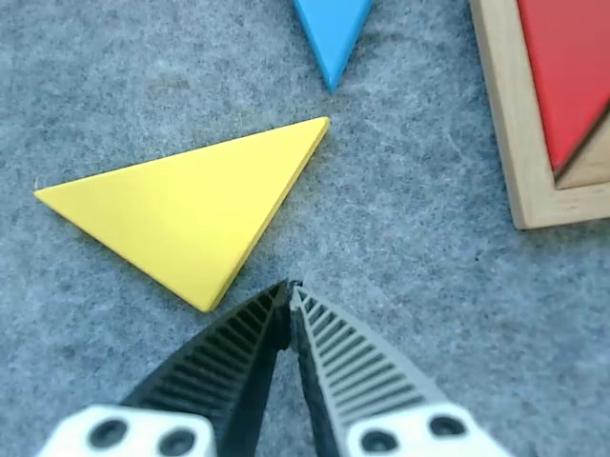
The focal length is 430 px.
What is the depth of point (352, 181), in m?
0.13
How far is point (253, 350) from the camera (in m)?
0.10
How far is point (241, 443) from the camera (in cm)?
8.4
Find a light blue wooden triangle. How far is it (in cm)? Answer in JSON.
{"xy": [332, 28], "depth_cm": 12.4}
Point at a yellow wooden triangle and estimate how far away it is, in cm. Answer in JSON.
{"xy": [191, 209], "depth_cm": 12.5}
